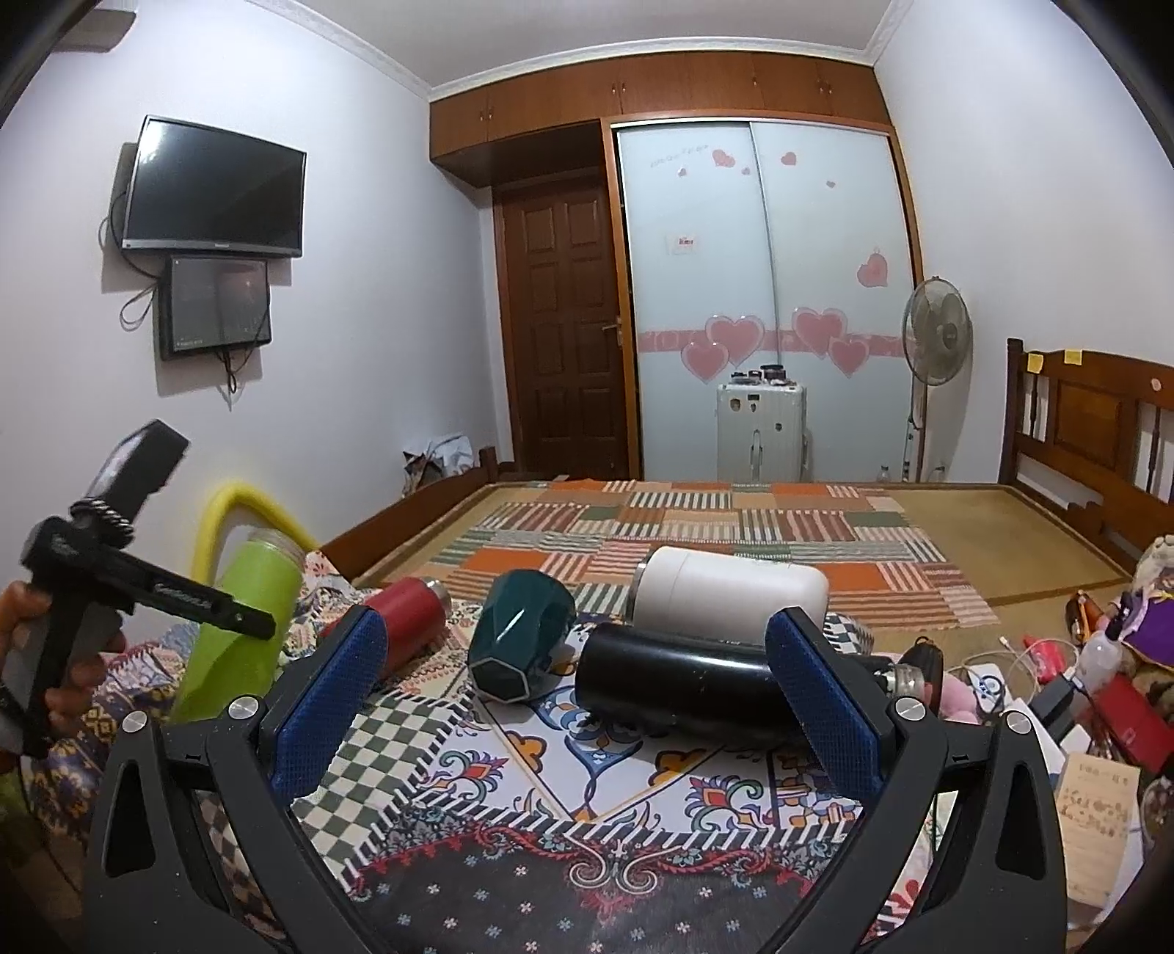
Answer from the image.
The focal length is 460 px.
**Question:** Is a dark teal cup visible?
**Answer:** Yep.

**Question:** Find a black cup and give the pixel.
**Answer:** column 683, row 679

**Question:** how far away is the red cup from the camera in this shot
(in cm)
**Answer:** 32.5

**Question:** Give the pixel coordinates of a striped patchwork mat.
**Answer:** column 698, row 522

